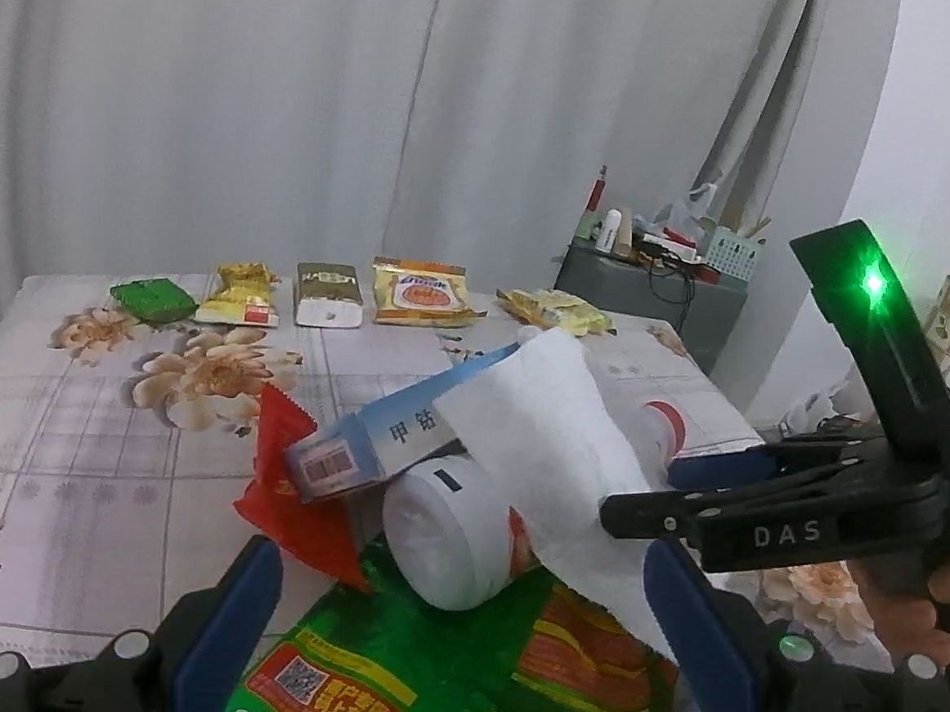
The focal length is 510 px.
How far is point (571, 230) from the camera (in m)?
1.125
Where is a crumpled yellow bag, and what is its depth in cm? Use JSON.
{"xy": [556, 312], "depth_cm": 48.0}
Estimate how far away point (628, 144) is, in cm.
115.8
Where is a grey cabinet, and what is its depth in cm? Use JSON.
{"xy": [654, 296], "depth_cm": 113.0}
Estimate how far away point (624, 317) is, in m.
0.582
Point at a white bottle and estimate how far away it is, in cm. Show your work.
Pixel: (450, 557)
Opposite edges: (412, 468), (492, 597)
Size in the image = sqrt((492 - 412)^2 + (597 - 468)^2) = 152 px
Real size ≈ 6.3 cm
Depth = focal length * real size / size in the image = 510 * 6.3 / 152 = 21.1 cm
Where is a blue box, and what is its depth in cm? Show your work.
Pixel: (368, 447)
Opposite edges: (395, 391), (429, 457)
Size in the image = sqrt((429 - 395)^2 + (457 - 391)^2) = 74 px
Real size ≈ 3.1 cm
Depth = focal length * real size / size in the image = 510 * 3.1 / 74 = 21.4 cm
